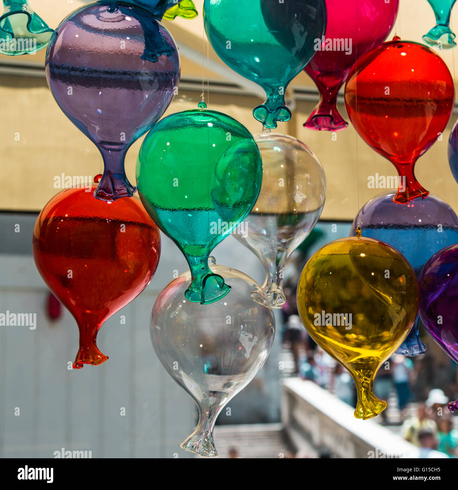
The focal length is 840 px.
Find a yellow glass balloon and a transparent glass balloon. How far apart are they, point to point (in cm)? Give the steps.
Yellow glass balloon: at (359, 307), depth ≈ 68.8 cm
Transparent glass balloon: at (211, 344), depth ≈ 70.9 cm
Gap across the image ≈ 12.6 cm
Depth gap = 70.9 − 68.8 = 2.1 cm
Total distance = √(gap across the image² + depth gap²) = √(12.6² + 2.1²) = 12.8 cm
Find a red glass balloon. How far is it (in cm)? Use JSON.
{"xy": [94, 258], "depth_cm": 72.1}
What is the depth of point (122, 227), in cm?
73.6
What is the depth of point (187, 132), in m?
0.64
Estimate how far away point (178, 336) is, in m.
0.72
